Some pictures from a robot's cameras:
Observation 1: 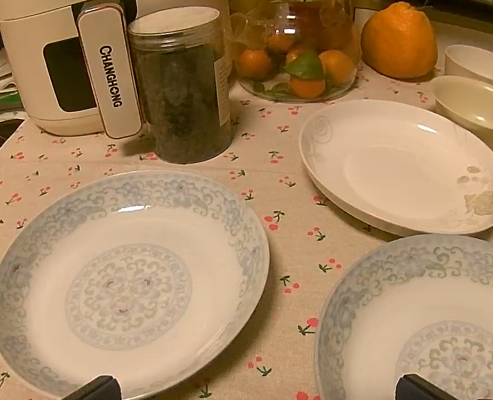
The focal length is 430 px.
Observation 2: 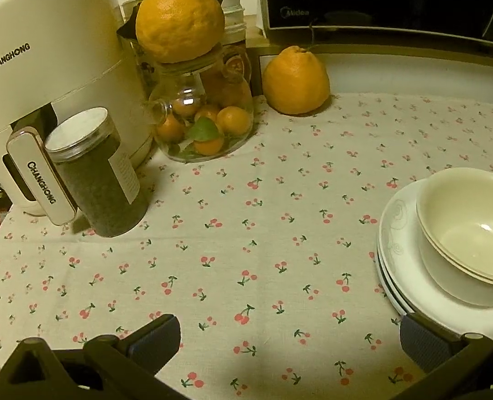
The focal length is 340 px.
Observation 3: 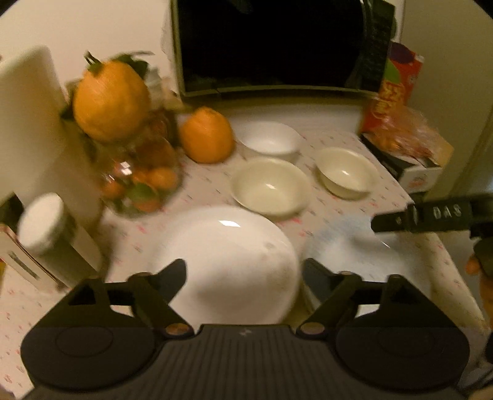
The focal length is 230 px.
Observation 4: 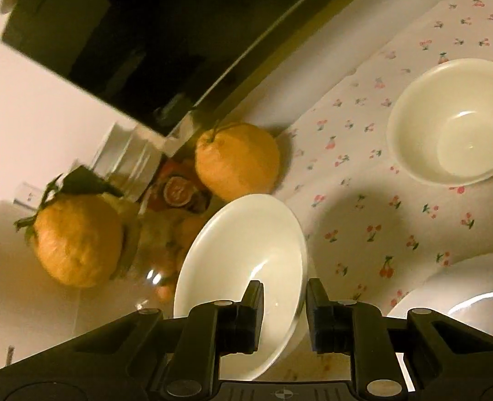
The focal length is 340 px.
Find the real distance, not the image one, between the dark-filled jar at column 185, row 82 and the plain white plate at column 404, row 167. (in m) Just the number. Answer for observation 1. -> 0.191
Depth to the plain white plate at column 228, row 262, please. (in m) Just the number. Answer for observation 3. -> 0.275
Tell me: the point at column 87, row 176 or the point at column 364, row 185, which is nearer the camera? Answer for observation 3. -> point at column 87, row 176
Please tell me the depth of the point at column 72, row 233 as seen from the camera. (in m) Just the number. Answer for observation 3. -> 0.190
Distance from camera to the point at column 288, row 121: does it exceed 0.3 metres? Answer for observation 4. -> yes
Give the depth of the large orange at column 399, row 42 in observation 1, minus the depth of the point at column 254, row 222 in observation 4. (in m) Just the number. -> 0.251
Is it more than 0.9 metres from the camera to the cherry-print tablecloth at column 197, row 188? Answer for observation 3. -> no
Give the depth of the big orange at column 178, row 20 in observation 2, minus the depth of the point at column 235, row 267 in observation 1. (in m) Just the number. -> 0.043
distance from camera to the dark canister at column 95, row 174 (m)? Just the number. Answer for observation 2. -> 0.297
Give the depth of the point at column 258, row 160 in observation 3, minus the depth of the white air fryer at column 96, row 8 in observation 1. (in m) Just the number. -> 0.069
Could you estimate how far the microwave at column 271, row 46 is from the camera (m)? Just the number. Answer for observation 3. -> 0.313
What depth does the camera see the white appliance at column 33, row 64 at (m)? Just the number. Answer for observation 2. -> 0.278
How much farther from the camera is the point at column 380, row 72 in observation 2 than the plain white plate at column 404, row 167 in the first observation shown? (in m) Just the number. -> 0.164
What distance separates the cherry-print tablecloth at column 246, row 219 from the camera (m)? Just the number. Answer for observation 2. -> 0.332
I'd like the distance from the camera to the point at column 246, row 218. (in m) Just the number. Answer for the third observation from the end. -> 0.334
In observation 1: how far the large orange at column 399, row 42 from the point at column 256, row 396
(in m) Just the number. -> 0.423
